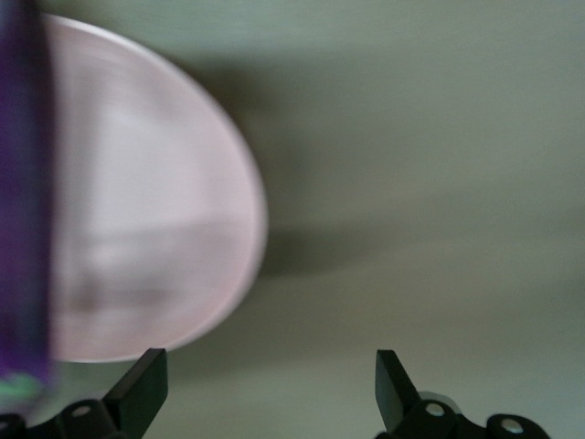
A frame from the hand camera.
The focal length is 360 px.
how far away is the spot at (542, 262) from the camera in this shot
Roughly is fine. About 283 mm
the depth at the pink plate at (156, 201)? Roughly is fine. About 207 mm
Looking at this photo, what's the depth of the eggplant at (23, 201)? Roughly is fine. About 166 mm
